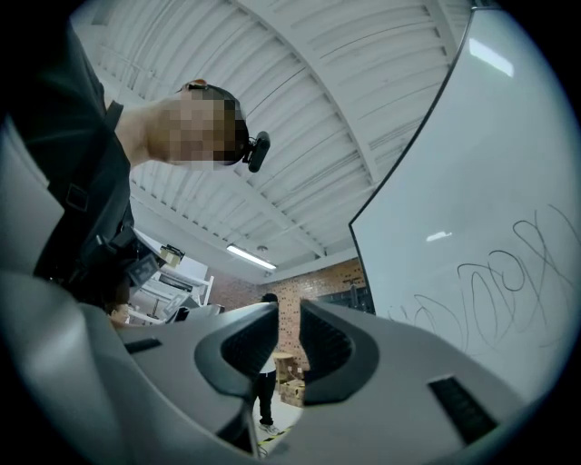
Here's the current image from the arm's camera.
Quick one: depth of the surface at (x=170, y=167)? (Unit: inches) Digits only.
60.4
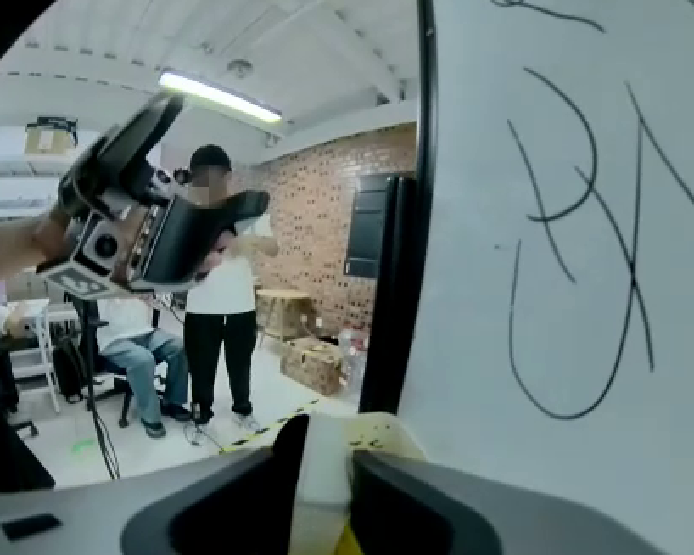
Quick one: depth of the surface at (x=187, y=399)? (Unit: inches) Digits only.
54.4
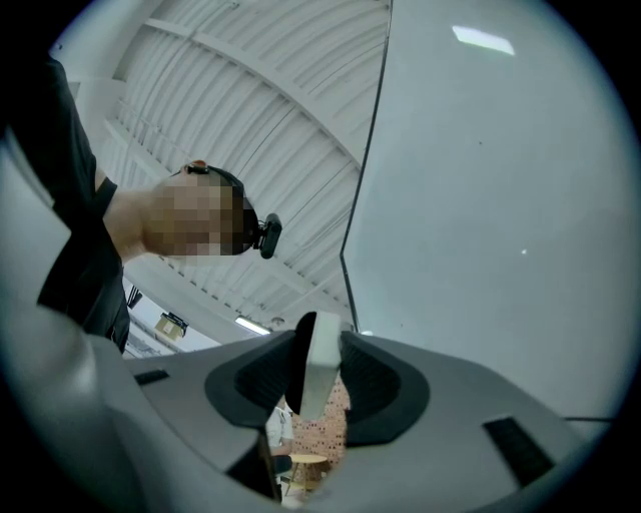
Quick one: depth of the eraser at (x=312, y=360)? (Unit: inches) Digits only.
3.4
